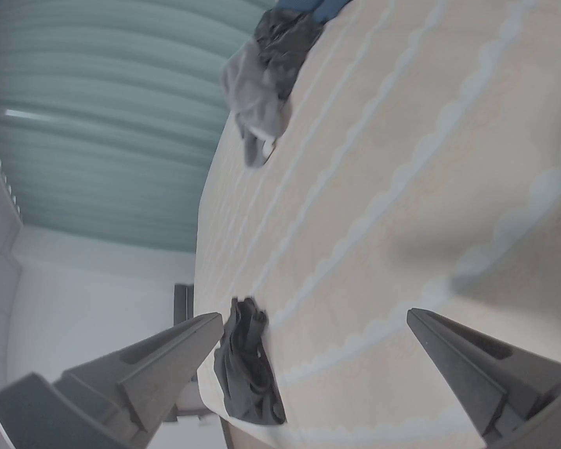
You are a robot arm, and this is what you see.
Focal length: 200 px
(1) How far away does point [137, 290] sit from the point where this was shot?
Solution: 244.3 cm.
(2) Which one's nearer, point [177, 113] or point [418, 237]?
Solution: Point [418, 237].
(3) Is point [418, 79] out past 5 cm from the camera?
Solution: Yes.
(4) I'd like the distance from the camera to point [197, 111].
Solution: 140.0 cm.
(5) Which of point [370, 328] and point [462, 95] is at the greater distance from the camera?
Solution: Point [370, 328].
